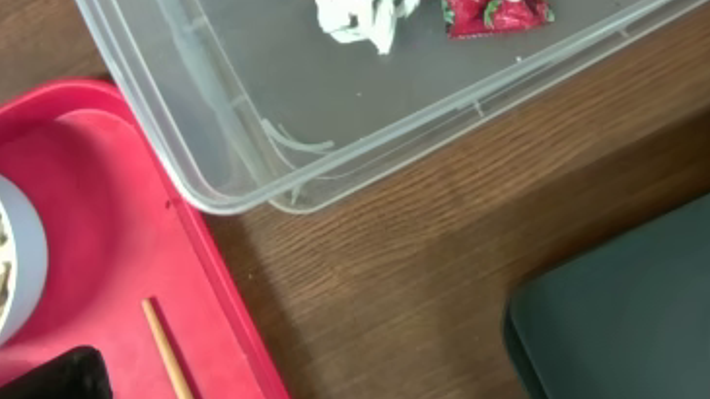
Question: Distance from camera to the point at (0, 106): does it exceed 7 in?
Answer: yes

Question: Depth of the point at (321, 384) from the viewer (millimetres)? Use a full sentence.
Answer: Seen from the camera, the point at (321, 384) lies at a depth of 330 mm.

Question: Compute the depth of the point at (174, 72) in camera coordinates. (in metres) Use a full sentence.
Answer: The z-distance from the camera to the point at (174, 72) is 0.297 m.

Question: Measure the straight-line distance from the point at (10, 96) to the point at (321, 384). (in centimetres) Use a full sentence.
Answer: The real-world distance between the point at (10, 96) and the point at (321, 384) is approximately 22.3 cm.

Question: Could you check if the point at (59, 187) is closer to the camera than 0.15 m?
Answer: no

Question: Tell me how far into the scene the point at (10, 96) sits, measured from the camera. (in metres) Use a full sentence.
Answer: The distance between the lens and the point at (10, 96) is 0.347 m.

